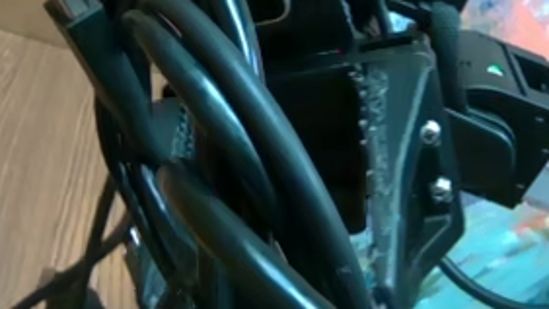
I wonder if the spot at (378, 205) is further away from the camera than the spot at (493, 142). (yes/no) no
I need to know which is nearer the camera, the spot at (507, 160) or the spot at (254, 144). the spot at (254, 144)
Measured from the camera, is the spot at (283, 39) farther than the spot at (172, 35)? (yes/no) yes
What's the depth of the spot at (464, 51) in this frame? 10.9 inches
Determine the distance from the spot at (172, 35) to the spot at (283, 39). 4.8 inches
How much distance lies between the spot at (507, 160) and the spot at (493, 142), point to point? 0.6 inches
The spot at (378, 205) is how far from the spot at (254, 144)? 3.3 inches
